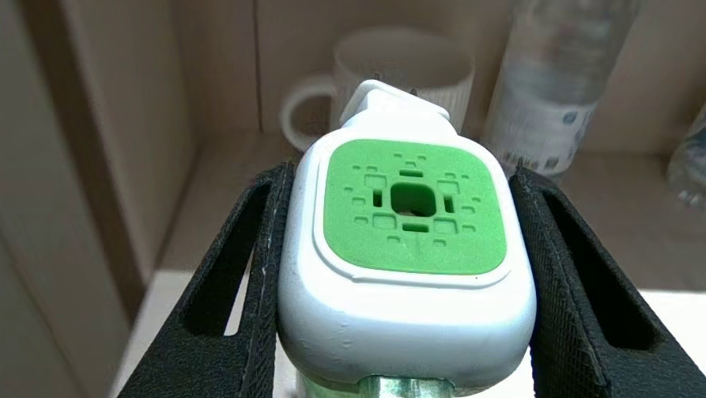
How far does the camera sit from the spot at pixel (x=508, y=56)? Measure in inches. ~13.5 inches.
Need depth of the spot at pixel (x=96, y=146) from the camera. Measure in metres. ~0.226 metres.
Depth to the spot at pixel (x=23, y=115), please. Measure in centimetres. ~42.2 centimetres.
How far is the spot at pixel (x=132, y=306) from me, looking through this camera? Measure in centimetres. ~30.0 centimetres.
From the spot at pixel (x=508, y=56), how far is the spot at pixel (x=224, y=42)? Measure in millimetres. ~199 millimetres.
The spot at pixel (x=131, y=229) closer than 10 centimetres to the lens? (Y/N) N.
